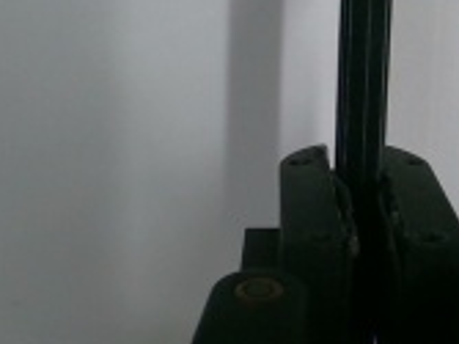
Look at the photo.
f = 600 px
[request] Length of the straight line joining pixel 366,229 and the handle at 366,12? Reply in plain English.
[reply] Measured in 3D, the distance from pixel 366,229 to the handle at 366,12 is 33 millimeters.
[request] From this vantage point, how far off is pixel 413,271? Reply in plain English.
[reply] Relative to the camera, pixel 413,271 sits at a depth of 74 millimeters.
[request] Give me the depth of the handle at 366,12. Reply in plain English.
[reply] The distance from the camera to the handle at 366,12 is 86 millimeters.
[request] how far between pixel 303,273 and pixel 347,166
Reply in plain English.
[reply] From pixel 303,273 to pixel 347,166 it is 23 millimeters.
[request] Now find how far pixel 279,312 is from pixel 372,142. Reply in plain English.
[reply] The straight-line distance between pixel 372,142 and pixel 279,312 is 35 millimeters.
[request] Does the camera see pixel 279,312 from a shorter distance than pixel 347,166? Reply YES or NO.
[reply] YES
[request] Tell me how far into the scene pixel 361,9 sits, measured from the camera. Reply in plain English.
[reply] Pixel 361,9 lies at roughly 87 millimeters from the camera.
[request] Camera distance of pixel 303,273? Reply in plain English.
[reply] The camera is separated from pixel 303,273 by 77 millimeters.
